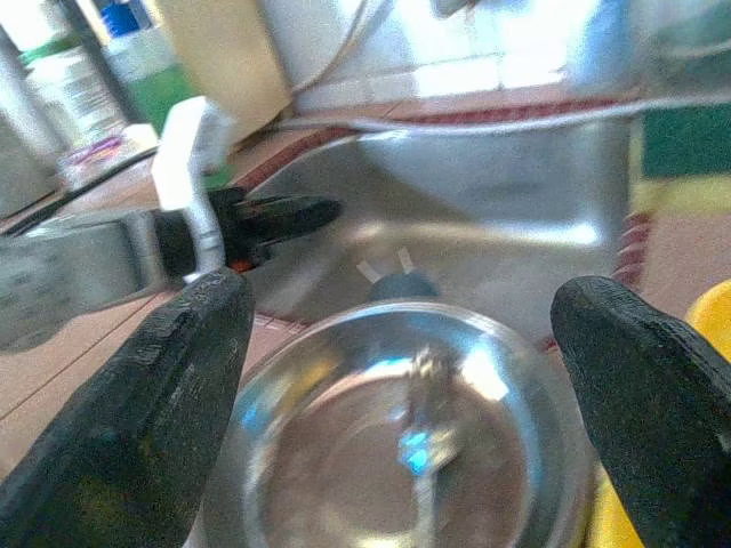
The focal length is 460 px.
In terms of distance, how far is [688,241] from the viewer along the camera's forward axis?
0.235 meters

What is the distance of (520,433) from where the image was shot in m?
0.166

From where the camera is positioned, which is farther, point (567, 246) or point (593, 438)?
point (567, 246)

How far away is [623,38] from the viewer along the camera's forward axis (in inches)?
15.16

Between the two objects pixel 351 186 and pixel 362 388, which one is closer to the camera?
pixel 362 388

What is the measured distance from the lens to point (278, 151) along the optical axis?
0.573 meters

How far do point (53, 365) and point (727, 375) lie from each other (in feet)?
1.258

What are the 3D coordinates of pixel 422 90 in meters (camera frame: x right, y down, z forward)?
(0.070, -0.222, 0.574)

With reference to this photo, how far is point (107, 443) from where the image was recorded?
0.055m

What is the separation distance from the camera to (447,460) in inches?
6.94

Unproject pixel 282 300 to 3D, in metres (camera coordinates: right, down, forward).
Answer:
(-0.100, 0.039, 0.553)

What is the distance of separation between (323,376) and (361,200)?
1.337 ft

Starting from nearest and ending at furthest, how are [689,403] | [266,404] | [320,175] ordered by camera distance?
[689,403], [266,404], [320,175]

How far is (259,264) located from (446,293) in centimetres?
24.8

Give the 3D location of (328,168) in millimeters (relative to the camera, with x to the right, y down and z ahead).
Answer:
(-47, -126, 579)

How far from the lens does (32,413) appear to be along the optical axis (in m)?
0.287

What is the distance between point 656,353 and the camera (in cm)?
6.7

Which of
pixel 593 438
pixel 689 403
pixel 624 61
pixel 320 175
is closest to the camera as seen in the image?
pixel 689 403

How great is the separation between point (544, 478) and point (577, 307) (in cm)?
8.3

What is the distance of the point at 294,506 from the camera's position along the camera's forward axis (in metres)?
0.183

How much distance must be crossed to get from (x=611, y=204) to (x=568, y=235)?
0.213 ft

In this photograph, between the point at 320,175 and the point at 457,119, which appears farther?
the point at 320,175

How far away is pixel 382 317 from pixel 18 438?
0.762ft
